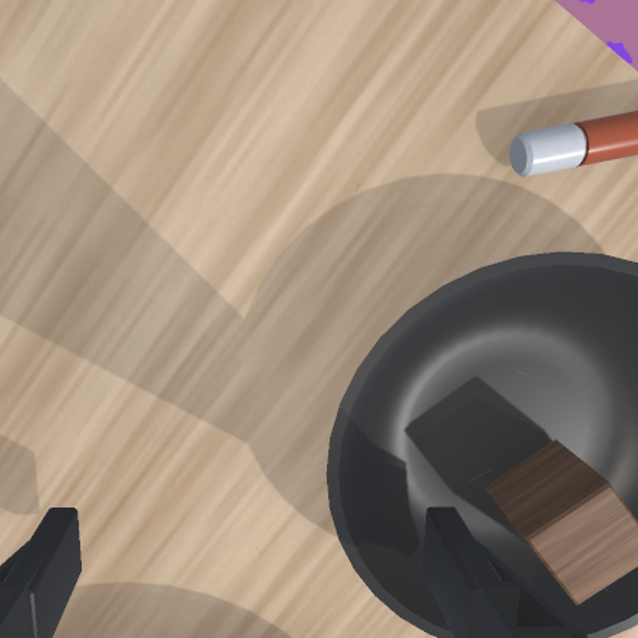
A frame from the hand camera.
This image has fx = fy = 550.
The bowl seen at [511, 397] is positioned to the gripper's right.
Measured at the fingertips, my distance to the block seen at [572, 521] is 7.8 cm.
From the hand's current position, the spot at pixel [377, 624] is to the right.
